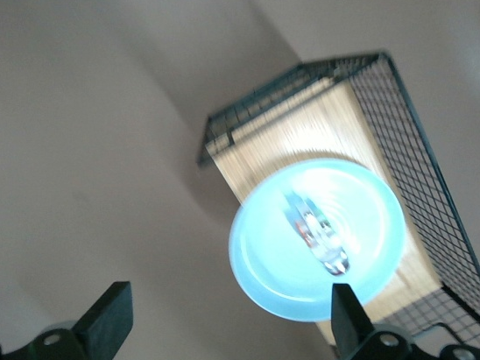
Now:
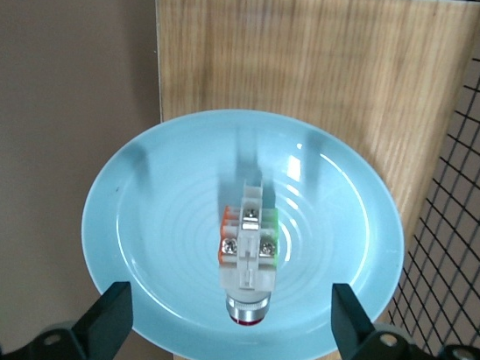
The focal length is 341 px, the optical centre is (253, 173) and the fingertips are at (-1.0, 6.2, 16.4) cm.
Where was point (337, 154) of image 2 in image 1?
[327, 165]
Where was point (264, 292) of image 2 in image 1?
[338, 247]
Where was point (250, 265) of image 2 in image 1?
[323, 238]
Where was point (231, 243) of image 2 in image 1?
[308, 233]
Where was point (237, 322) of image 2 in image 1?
[338, 274]
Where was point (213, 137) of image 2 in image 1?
[269, 195]
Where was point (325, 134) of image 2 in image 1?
[316, 160]
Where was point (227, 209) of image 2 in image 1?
[296, 223]
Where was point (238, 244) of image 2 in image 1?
[311, 231]
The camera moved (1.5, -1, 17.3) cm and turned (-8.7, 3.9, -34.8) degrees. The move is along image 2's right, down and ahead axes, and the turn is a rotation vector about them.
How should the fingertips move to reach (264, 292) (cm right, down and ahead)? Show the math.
Same point in image 1: (338, 247)
Lens distortion: small
Without the rotation = (338, 247) rotated by (8.7, -3.9, 34.8) degrees = (273, 224)
Parallax in y = 224 - 292 = -68 px
Pixels from centre = 224 - 173 = 51 px
Depth = (focal length * move down - pixels from centre * move ahead) / parallax = (341 * (-1) - 51 * 17.3) / (-68) = (-341 - 882.3) / (-68) = -1223.3 / (-68) = 18.0 cm
Right of the camera = (x - centre x) * depth / focal length = (264 - 253) * 18.0 / 341 = 0.6 cm
Down from the camera = (y - centre y) * depth / focal length = (292 - 173) * 18.0 / 341 = 6.3 cm
Offset = (right, down, depth) - fingertips = (0.6, 6.3, 18.0) - (-1.0, 6.2, 16.4) = (1.6, 0.1, 1.6) cm
Would the fingertips close on that exact spot? maybe
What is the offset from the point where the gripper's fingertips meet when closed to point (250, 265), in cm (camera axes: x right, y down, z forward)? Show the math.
Same point in image 1: (323, 238)
Lens distortion: small
Without the rotation = (323, 238) rotated by (8.7, -3.9, 34.8) degrees = (266, 209)
Parallax in y = 209 - 265 = -56 px
Pixels from centre = 209 - 173 = 36 px
Depth = (focal length * move down - pixels from centre * move ahead) / parallax = (341 * (-1) - 36 * 17.3) / (-56) = (-341 - 622.8) / (-56) = -963.8 / (-56) = 17.2 cm
Right of the camera = (x - centre x) * depth / focal length = (250 - 253) * 17.2 / 341 = -0.2 cm
Down from the camera = (y - centre y) * depth / focal length = (265 - 173) * 17.2 / 341 = 4.6 cm
Offset = (right, down, depth) - fingertips = (-0.2, 4.6, 17.2) - (-1.0, 6.2, 16.4) = (0.8, -1.6, 0.8) cm
Would the fingertips close on that exact spot? maybe
